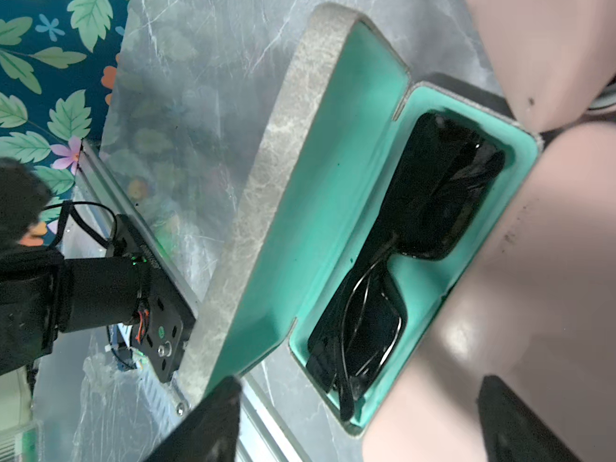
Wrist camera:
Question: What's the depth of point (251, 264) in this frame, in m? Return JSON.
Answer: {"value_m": 0.116}

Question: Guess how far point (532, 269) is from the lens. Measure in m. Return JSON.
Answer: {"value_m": 0.095}

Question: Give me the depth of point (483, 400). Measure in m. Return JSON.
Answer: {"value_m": 0.091}

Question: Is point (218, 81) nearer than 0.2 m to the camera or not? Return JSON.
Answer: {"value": false}

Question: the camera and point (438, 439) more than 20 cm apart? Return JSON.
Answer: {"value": false}

